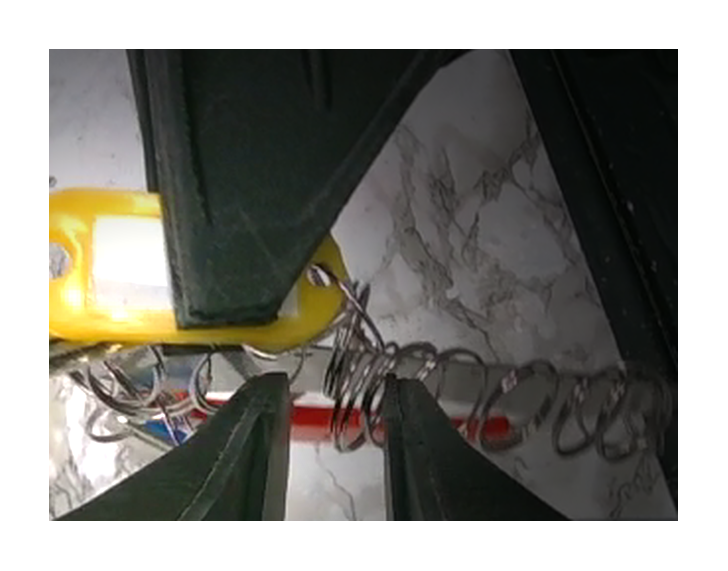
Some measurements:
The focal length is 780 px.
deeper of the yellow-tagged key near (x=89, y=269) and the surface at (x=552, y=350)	the surface at (x=552, y=350)
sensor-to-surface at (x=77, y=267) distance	0.105 m
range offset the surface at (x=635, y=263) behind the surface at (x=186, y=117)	0.301 m
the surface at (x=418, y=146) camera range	0.434 m
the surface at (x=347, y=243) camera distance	0.414 m
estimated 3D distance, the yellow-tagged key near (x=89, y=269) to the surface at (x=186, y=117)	0.024 m
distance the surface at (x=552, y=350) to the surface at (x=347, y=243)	0.120 m
